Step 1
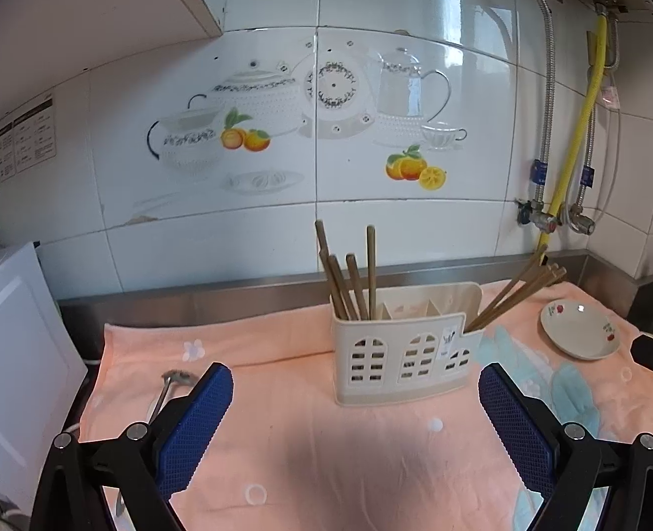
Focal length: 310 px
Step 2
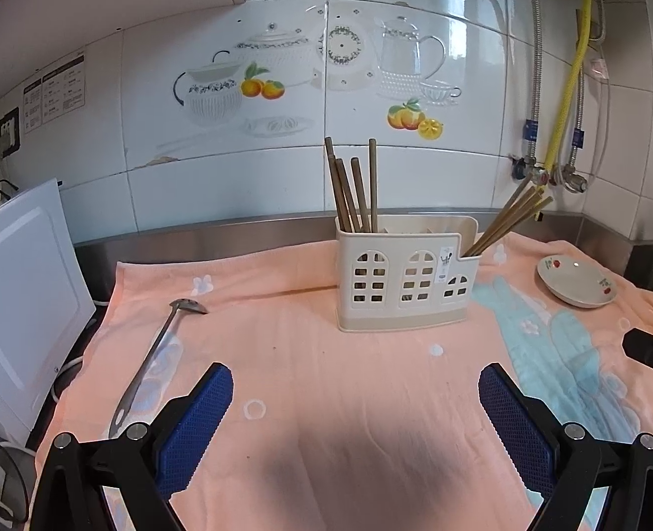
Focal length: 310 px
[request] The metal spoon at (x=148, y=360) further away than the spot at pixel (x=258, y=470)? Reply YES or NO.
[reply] YES
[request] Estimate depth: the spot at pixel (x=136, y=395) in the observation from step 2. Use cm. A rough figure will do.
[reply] The range from the camera to the spot at pixel (x=136, y=395) in the observation from step 2 is 29cm.
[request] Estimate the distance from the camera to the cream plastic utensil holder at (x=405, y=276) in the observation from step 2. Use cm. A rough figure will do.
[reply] The distance between the lens and the cream plastic utensil holder at (x=405, y=276) in the observation from step 2 is 37cm.
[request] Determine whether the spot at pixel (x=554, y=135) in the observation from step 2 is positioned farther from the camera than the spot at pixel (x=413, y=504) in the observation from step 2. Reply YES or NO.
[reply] YES
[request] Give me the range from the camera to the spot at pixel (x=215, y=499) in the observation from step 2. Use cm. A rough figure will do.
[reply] The spot at pixel (x=215, y=499) in the observation from step 2 lies at roughly 20cm from the camera.
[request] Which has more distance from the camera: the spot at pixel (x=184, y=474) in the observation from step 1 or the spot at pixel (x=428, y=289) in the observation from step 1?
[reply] Of the spot at pixel (x=428, y=289) in the observation from step 1 and the spot at pixel (x=184, y=474) in the observation from step 1, the camera is farther from the spot at pixel (x=428, y=289) in the observation from step 1.
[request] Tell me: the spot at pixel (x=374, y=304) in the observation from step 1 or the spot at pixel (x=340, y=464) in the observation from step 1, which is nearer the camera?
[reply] Comparing the spot at pixel (x=374, y=304) in the observation from step 1 with the spot at pixel (x=340, y=464) in the observation from step 1, the nearer to the camera is the spot at pixel (x=340, y=464) in the observation from step 1.
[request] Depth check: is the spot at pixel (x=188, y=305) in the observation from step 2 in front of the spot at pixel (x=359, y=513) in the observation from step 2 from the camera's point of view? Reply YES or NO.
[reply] NO
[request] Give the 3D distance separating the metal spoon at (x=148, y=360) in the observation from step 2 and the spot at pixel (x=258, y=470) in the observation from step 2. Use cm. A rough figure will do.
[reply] The straight-line distance between the metal spoon at (x=148, y=360) in the observation from step 2 and the spot at pixel (x=258, y=470) in the observation from step 2 is 20cm.
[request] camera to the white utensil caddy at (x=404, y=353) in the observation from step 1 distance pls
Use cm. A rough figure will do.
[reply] Relative to the camera, the white utensil caddy at (x=404, y=353) in the observation from step 1 sits at a depth of 33cm.
